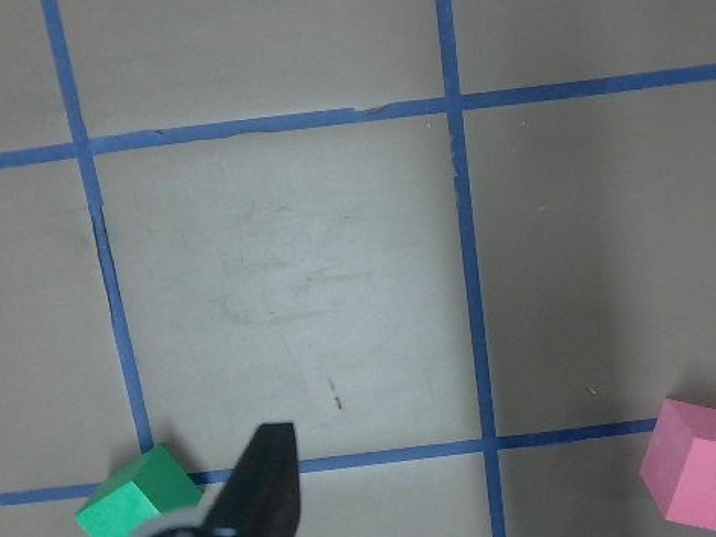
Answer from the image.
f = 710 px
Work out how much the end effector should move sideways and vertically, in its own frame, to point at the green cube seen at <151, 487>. Left by 21.8 centimeters, down by 16.8 centimeters.
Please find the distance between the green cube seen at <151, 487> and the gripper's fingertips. 38.5 centimeters.
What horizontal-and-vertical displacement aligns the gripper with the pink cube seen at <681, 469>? Right by 12.3 centimeters, down by 15.0 centimeters.
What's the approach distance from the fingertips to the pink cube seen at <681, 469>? 26.7 centimeters.
